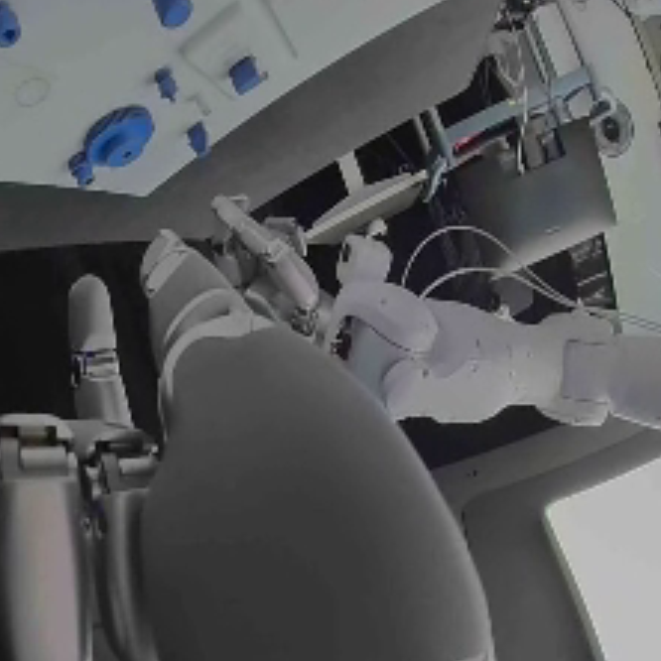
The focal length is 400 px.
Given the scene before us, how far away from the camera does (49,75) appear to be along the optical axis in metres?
0.19

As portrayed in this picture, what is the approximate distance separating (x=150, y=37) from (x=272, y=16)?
9.7cm

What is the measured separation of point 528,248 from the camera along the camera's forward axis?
1504 mm

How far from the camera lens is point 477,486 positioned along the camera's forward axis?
96.93 inches

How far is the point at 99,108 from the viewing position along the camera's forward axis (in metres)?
0.25

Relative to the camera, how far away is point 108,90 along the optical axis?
0.790ft

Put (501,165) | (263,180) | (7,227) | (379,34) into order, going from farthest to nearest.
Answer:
1. (501,165)
2. (263,180)
3. (379,34)
4. (7,227)

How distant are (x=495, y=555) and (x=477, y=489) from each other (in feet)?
1.61

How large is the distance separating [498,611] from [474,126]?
1.61 metres

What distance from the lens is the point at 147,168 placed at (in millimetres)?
393

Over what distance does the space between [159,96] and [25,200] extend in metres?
0.16

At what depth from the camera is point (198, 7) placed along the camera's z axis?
0.22 meters

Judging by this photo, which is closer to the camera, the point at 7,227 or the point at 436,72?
the point at 7,227

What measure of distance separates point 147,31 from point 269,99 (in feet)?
0.67

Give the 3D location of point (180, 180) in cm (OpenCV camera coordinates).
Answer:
(-18.9, -16.4, 49.4)

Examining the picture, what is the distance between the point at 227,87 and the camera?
325mm

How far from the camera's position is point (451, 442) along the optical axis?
282.6 cm

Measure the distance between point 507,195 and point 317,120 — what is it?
1269mm

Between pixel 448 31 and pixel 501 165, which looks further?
pixel 501 165

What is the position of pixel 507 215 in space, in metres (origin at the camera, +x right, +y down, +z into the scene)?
(0.719, -0.361, 1.575)

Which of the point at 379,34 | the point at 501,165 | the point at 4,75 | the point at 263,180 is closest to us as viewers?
the point at 4,75

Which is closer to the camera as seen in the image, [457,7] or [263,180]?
[457,7]

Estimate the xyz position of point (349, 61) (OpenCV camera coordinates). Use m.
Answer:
(0.036, -0.239, 0.428)
